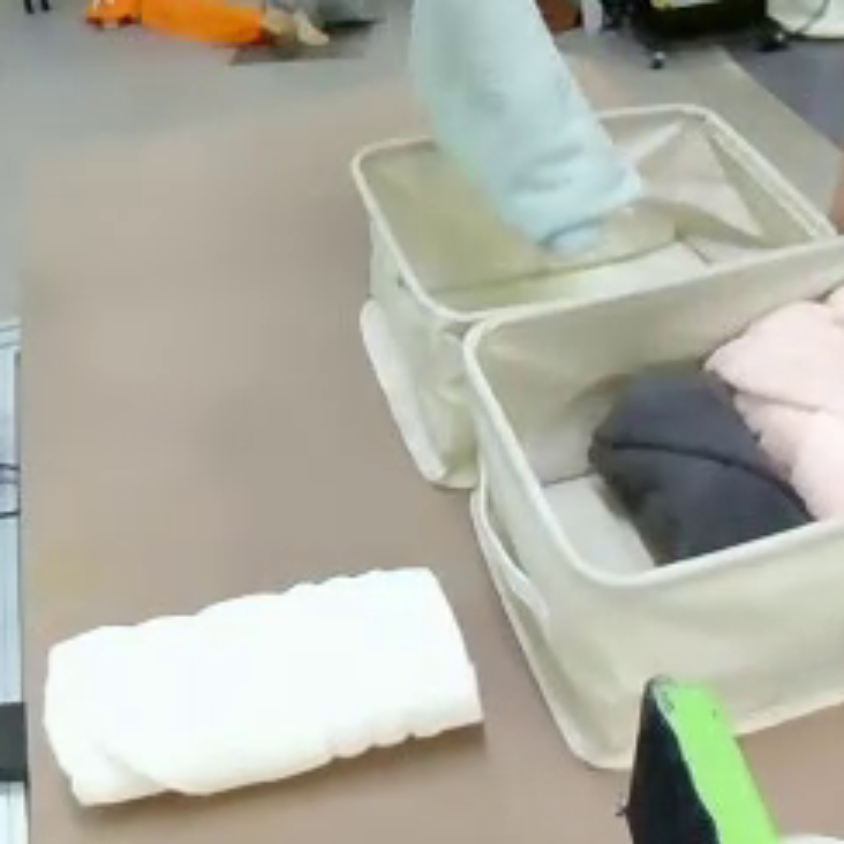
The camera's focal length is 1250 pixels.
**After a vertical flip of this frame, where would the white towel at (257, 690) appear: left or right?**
left

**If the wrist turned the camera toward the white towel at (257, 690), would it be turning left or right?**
left

